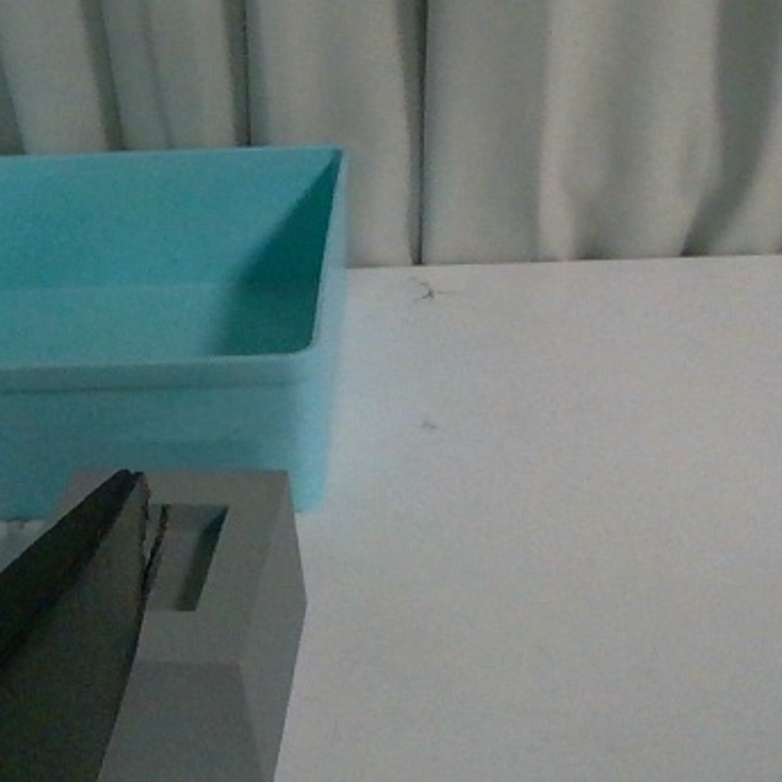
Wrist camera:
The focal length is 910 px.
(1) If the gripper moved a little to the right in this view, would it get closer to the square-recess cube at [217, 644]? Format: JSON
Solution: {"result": "no"}
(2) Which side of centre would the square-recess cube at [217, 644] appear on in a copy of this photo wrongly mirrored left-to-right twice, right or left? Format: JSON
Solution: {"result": "left"}
